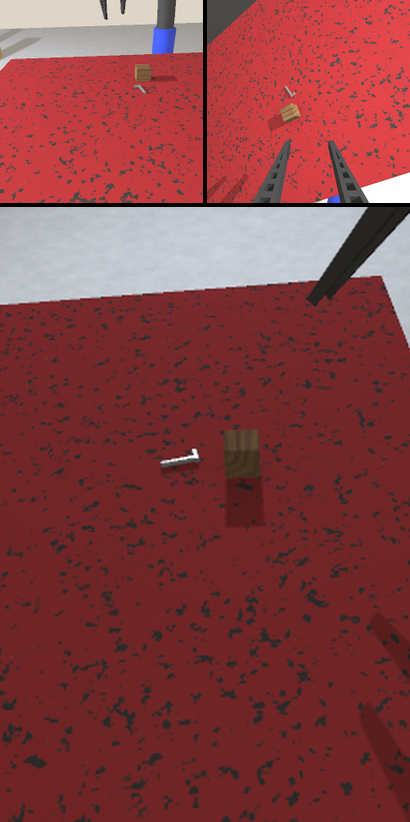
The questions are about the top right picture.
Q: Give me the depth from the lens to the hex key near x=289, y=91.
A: 10.7 inches.
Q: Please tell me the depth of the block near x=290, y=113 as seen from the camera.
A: 9.2 inches.
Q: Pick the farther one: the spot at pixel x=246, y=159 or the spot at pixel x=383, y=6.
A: The spot at pixel x=246, y=159.
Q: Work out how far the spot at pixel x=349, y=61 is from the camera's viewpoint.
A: 9.5 inches.
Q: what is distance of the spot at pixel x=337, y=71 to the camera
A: 9.7 inches.
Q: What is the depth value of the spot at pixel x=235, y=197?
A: 11.1 inches.
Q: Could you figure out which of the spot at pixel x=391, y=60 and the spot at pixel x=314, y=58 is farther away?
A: The spot at pixel x=314, y=58.
